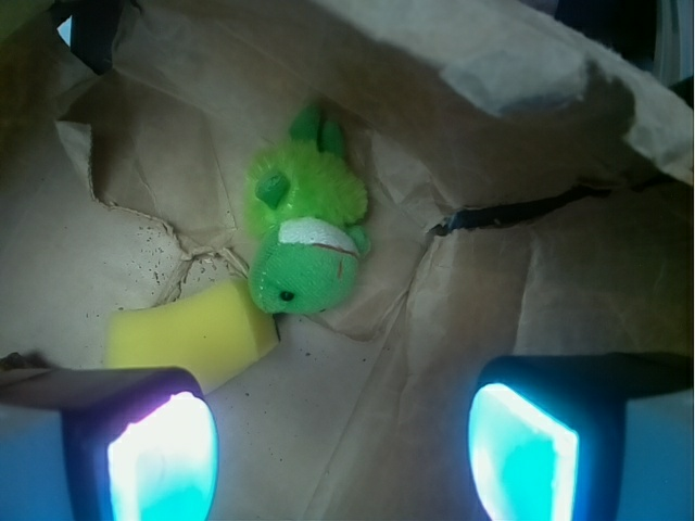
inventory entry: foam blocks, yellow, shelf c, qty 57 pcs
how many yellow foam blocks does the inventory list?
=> 57 pcs
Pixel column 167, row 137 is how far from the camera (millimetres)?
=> 142
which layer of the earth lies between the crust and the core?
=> the mantle
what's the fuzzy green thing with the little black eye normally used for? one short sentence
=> it's for playing with or cuddling.
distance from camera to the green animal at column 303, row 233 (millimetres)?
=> 111
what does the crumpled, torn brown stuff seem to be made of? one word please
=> paper
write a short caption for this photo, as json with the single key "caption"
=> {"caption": "a green plush animal next to a yellow block on torn brown wrapping"}
